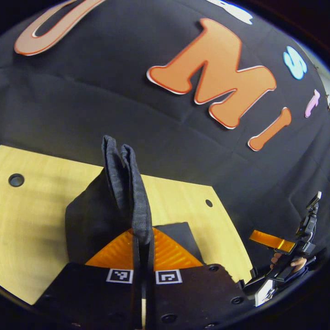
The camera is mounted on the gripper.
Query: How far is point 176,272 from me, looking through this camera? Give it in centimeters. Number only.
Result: 6.1
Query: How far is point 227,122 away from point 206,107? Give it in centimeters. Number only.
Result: 12.1
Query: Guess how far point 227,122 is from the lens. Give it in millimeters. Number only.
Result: 469
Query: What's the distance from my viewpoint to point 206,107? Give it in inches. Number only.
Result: 15.9
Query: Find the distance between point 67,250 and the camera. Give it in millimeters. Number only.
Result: 250
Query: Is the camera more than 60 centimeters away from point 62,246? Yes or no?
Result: No
